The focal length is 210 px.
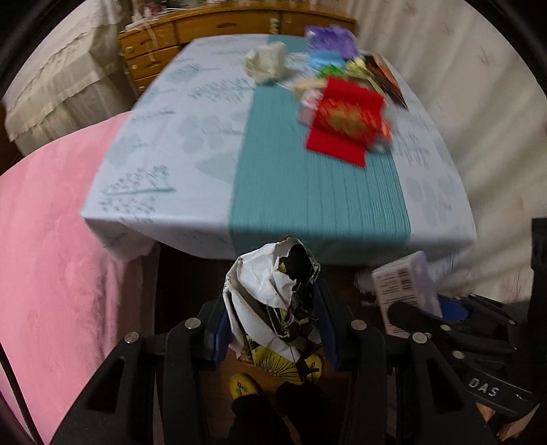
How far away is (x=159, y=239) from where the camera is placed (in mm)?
267

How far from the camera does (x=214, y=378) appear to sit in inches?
26.87

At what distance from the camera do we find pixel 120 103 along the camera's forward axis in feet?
2.753

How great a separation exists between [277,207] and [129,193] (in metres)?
0.196

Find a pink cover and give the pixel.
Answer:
(51, 257)

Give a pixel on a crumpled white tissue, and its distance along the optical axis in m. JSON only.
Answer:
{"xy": [266, 63], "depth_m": 0.288}

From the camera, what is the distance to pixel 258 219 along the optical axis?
228 millimetres

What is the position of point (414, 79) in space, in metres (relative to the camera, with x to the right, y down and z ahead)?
(0.421, -0.450, 0.391)

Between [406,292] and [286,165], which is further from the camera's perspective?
[286,165]

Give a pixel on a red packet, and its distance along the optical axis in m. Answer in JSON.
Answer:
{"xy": [345, 120], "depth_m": 0.237}

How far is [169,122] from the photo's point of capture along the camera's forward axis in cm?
27.8

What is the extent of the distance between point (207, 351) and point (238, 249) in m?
0.227

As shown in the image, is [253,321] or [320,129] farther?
[320,129]

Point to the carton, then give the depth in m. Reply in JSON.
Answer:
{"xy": [403, 291], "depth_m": 0.118}

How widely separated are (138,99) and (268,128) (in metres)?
1.249

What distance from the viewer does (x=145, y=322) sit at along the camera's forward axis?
1.461 ft

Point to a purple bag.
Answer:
[330, 40]

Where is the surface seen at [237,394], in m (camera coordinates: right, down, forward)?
(-0.133, 0.617, 0.617)

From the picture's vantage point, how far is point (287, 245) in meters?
0.107

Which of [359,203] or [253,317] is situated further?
[359,203]

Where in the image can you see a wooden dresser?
(204, 26)

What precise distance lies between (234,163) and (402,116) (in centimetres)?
35.4

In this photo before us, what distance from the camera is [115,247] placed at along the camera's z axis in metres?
0.299
